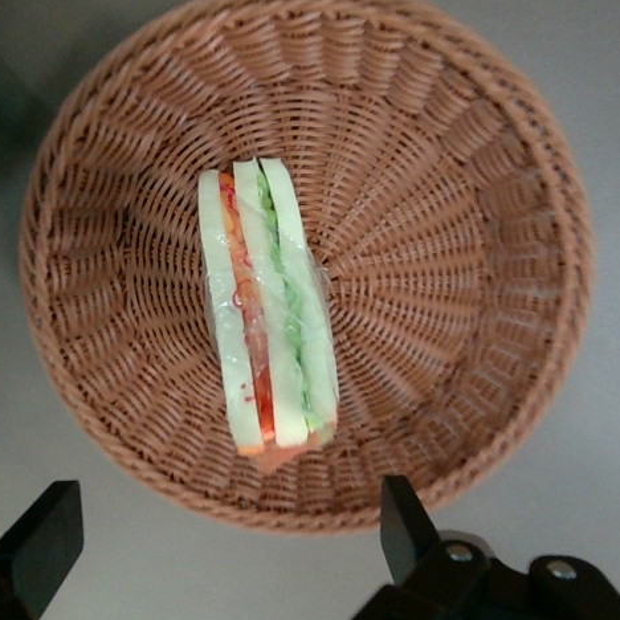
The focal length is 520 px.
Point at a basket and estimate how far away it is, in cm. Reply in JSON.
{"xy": [459, 228], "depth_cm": 29.0}
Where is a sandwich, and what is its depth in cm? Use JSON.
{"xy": [266, 319], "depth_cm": 22.7}
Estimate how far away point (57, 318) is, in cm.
28.0
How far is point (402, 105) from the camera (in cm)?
27.2
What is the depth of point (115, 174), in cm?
27.7
